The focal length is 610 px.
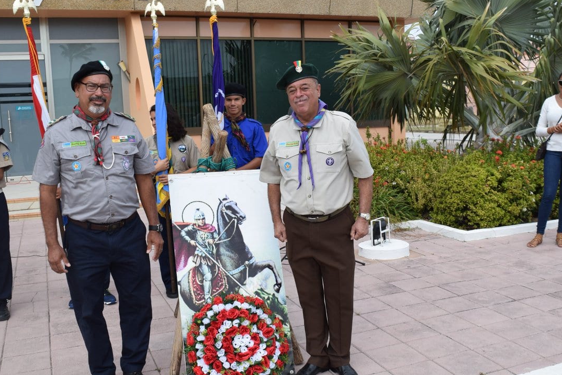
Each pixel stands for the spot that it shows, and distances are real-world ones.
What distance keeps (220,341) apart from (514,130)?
27.1 feet

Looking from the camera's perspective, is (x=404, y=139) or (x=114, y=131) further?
(x=404, y=139)

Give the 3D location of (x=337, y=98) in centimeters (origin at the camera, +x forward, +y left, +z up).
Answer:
(1606, -147, 231)

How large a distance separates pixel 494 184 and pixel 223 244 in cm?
554

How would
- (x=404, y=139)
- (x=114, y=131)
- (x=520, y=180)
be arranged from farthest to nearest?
(x=404, y=139), (x=520, y=180), (x=114, y=131)

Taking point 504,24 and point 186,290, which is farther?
point 504,24

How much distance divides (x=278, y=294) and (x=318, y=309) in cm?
35

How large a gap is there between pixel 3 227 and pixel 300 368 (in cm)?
332

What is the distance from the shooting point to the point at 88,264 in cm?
386

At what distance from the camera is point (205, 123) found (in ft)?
15.5

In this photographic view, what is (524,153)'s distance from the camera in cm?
990

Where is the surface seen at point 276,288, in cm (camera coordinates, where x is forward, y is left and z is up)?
(442, 3, -74)

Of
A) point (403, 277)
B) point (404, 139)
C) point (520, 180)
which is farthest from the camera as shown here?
point (404, 139)

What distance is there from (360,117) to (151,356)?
6800 mm

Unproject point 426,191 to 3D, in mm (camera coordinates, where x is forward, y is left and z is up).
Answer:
(9062, -2163, -60)

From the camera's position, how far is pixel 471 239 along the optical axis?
27.0ft

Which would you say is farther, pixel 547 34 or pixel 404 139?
pixel 404 139

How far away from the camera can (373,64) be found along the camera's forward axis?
1015cm

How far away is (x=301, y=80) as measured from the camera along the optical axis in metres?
3.94

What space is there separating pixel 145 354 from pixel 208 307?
0.55 metres

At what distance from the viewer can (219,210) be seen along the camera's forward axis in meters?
4.34

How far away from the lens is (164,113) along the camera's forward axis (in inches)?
172

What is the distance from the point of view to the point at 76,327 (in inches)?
213
